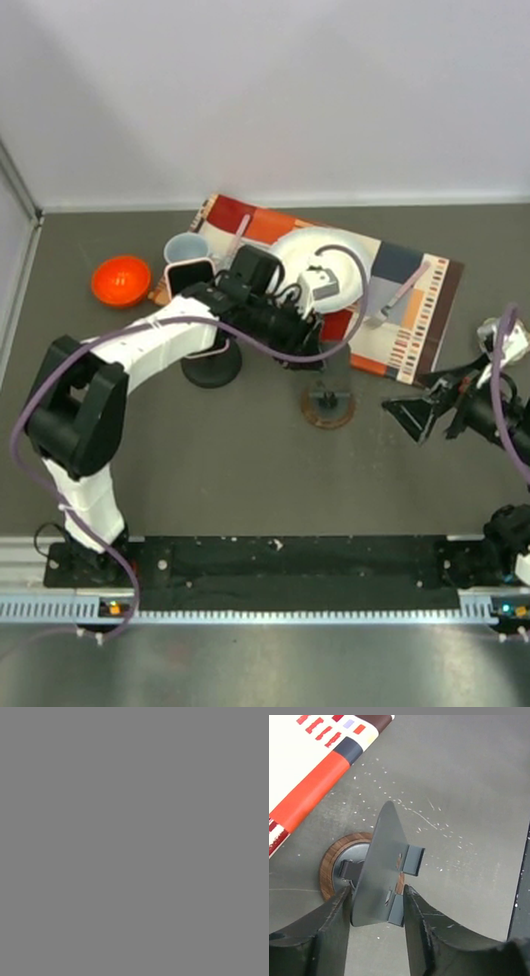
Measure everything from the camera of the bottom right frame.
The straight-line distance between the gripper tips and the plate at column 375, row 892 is 0.5 in.
